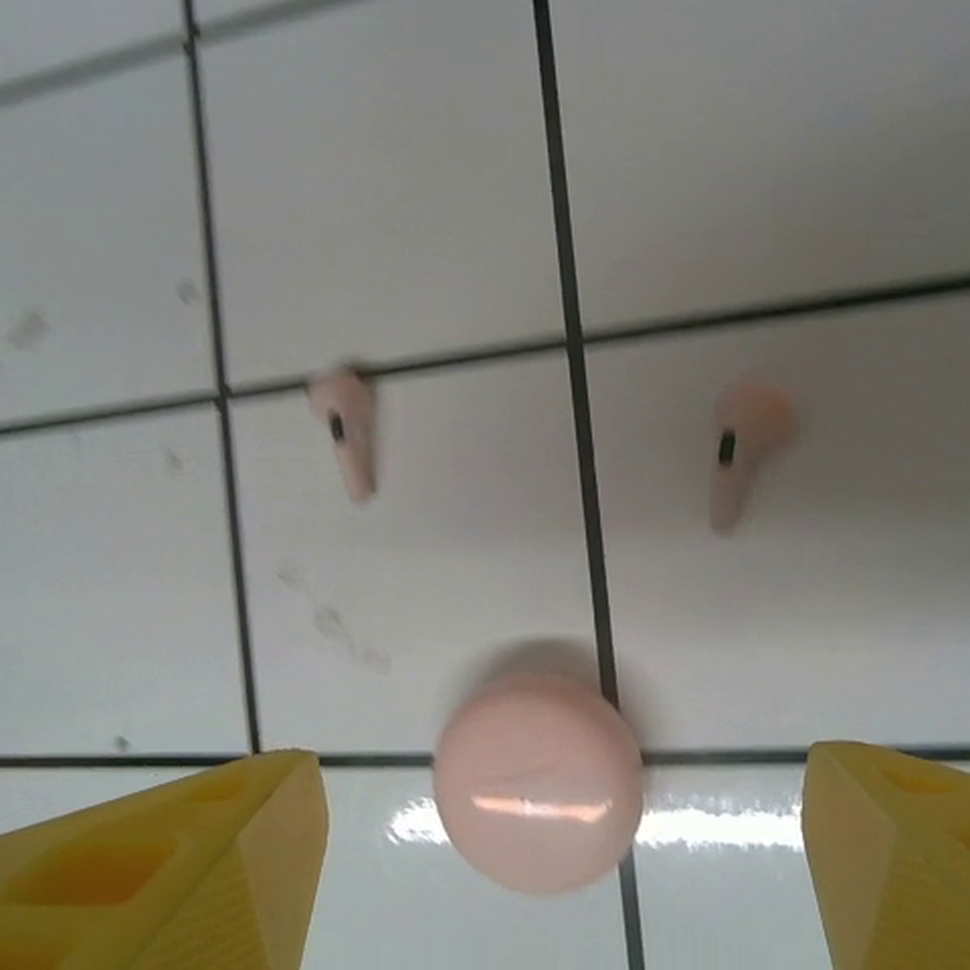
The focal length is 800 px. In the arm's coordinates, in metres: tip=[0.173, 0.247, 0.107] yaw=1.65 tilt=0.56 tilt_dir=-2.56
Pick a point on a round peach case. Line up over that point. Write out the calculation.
Round peach case: pixel (538, 787)
Where the gripper would land: (681, 648)
Error right in the image: about -0.030 m
Error up in the image: about -0.030 m
Image right, in the arm's axes = (cos(yaw), sin(yaw)) = (cos(1.65), sin(1.65)) = (-0.079, 0.997)
Image up, in the arm's axes = (-sin(yaw), cos(yaw)) = (-0.997, -0.079)
Move = error right * image right + error up * image up = -0.030 * (-0.079, 0.997) + (-0.030) * (-0.997, -0.079) = (0.032, -0.028) m
New position = tip + move = (0.173, 0.247) + (0.032, -0.028) = (0.205, 0.219) m
Distance to move = sqrt(0.032^2 + (-0.028)^2) = 0.043 m
Already lined up (within 0.02 m)? 0.043 >= 0.02, so no
